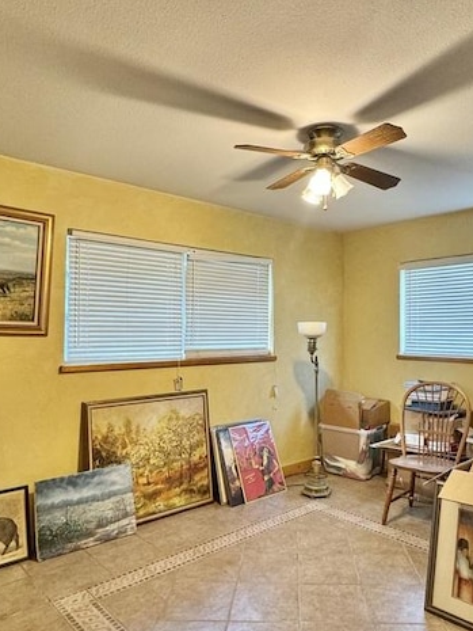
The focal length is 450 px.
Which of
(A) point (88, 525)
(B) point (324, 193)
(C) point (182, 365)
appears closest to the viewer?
(B) point (324, 193)

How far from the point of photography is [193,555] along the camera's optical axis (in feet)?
9.13

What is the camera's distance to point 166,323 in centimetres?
362

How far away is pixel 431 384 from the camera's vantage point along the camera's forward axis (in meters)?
3.61

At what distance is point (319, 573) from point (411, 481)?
1.30 m

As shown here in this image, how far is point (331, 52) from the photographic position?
1.65 metres

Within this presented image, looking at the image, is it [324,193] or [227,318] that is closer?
[324,193]

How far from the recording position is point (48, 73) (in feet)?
6.37

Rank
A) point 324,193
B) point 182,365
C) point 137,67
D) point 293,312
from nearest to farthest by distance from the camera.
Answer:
1. point 137,67
2. point 324,193
3. point 182,365
4. point 293,312

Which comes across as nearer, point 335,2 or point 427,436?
point 335,2

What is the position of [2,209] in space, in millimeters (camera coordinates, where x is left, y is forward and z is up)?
(1393, 2906, 639)

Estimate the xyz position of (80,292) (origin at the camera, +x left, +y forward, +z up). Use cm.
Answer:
(105, 325, 16)

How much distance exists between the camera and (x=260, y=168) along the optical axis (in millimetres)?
2917

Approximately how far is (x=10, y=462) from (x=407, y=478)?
10.2ft

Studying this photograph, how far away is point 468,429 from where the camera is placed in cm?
329

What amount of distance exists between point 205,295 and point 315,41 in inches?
95.5

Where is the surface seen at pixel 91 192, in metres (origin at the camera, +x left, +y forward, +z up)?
(0.98, 3.27, 0.86)

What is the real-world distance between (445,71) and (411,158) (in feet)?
3.09

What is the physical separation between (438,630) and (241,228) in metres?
3.14

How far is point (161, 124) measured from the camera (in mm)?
2350

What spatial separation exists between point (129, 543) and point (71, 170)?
8.15 feet

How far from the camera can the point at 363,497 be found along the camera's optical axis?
359cm

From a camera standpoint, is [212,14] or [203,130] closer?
[212,14]
